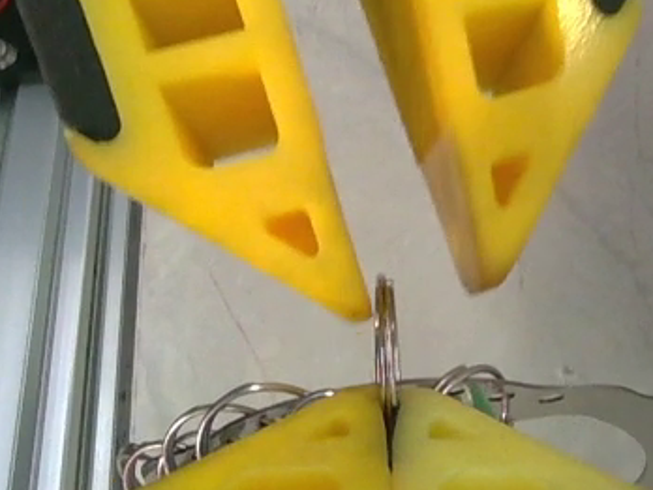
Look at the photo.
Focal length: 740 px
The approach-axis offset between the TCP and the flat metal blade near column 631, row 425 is 0.124 m.
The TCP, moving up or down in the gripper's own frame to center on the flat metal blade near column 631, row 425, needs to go 0.129 m down.
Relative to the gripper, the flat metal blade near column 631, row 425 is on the right.
